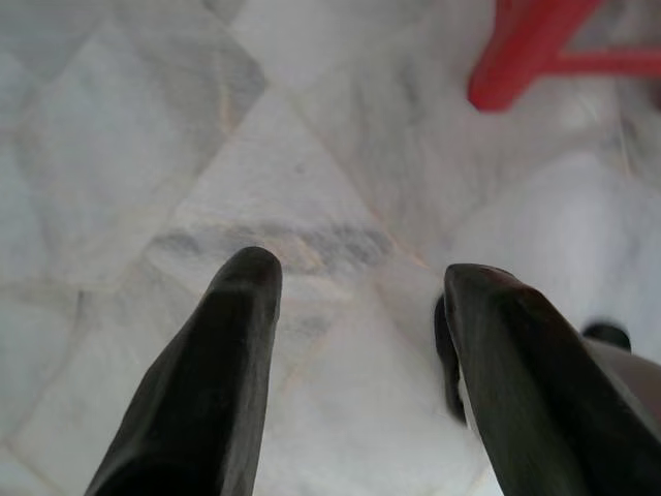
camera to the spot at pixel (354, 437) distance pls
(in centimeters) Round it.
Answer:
Approx. 64 cm.
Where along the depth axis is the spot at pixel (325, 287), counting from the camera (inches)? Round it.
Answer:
Approx. 26 in.
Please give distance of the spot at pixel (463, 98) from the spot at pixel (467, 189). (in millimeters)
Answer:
Approx. 147 mm.
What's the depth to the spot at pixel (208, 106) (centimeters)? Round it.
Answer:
Approx. 72 cm.
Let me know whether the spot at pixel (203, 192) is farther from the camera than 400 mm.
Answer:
Yes.
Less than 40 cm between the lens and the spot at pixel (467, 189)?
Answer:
No.
